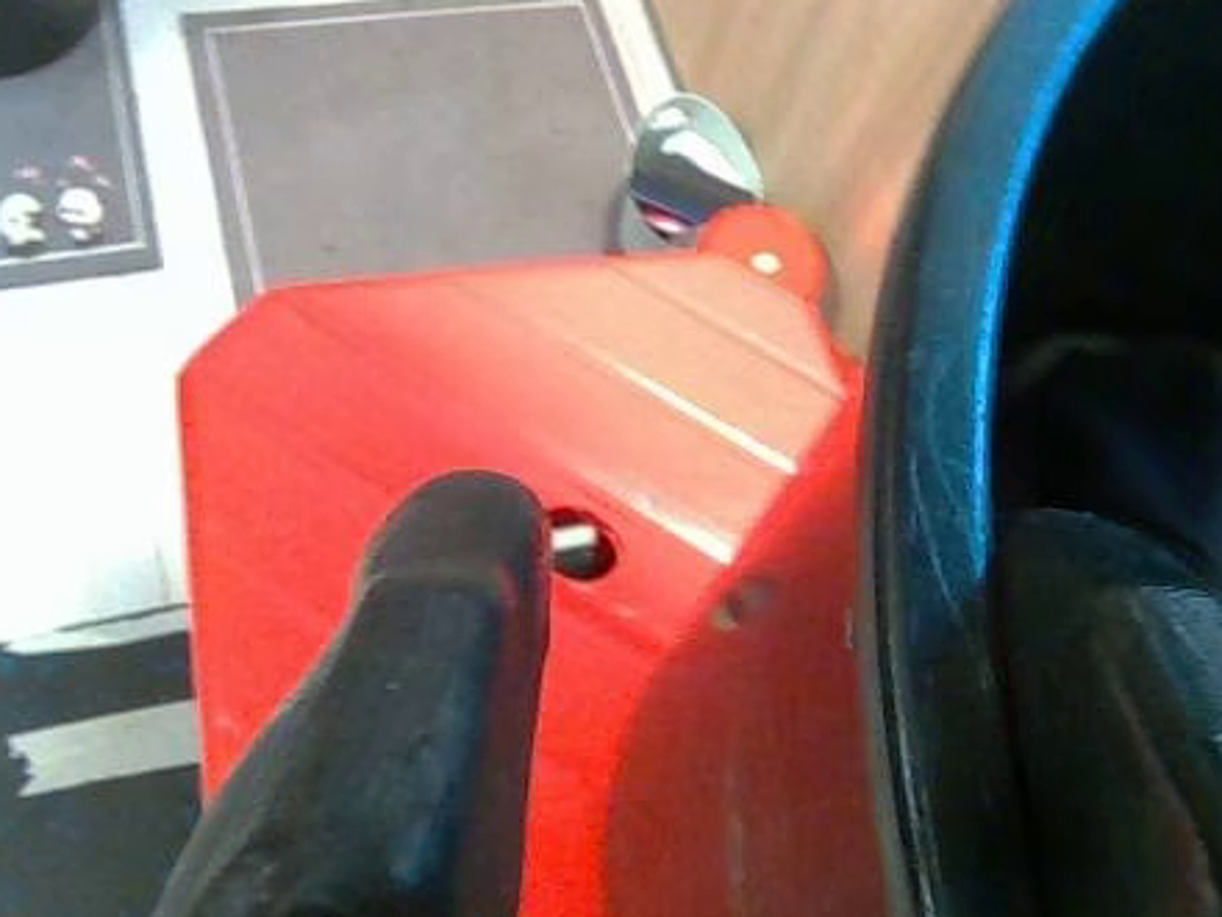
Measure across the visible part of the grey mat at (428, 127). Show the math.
Real size: about 41.7 cm
Opposite edges: (210, 159), (631, 99)
Apparent size = sqrt((631 - 210)^2 + (159 - 99)^2) = 425 px
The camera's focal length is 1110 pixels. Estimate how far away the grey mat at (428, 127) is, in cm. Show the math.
Distance = focal length * real size / apparent size = 1110 * 41.7 / 425 = 108.9 cm
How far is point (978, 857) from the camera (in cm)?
7.9
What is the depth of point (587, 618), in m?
0.428
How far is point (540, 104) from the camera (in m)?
1.131
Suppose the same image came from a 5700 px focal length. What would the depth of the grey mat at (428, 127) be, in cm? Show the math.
Distance = focal length * real size / apparent size = 5700 * 41.7 / 425 = 559.3 cm
